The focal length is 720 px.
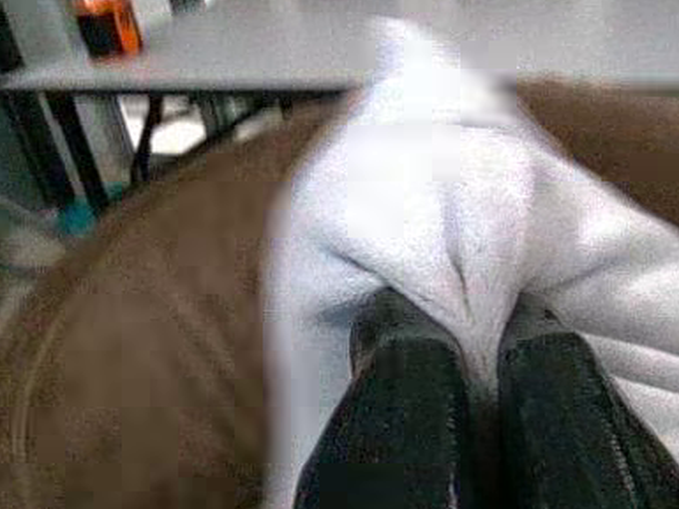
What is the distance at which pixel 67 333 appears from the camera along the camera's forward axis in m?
0.622

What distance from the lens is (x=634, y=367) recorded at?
4.15 inches

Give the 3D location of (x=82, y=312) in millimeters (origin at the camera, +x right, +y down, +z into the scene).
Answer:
(-218, 50, 629)

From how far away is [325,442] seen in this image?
0.067 meters

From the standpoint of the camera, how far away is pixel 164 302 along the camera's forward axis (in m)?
0.642

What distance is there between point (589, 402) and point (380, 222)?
3.7 centimetres

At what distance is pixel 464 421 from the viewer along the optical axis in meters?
0.066

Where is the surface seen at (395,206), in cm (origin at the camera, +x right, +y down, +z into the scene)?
(0.8, -0.6, 9.4)

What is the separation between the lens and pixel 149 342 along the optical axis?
635mm

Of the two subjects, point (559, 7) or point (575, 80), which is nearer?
point (575, 80)

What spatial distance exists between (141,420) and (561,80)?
468mm

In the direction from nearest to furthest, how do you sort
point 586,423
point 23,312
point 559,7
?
point 586,423, point 23,312, point 559,7

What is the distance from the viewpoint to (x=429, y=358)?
71 millimetres

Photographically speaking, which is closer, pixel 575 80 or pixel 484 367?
pixel 484 367

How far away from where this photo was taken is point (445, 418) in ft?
0.211

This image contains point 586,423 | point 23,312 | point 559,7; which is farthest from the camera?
point 559,7

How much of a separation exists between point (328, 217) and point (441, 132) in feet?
0.083

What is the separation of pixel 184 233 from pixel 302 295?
1.880 feet

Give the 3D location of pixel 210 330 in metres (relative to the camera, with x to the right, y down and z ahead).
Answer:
(-0.114, 0.068, 0.651)

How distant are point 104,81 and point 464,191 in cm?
95.2

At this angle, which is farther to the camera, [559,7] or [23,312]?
[559,7]

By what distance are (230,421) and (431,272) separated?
60.9 cm

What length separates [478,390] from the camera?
3.00 inches
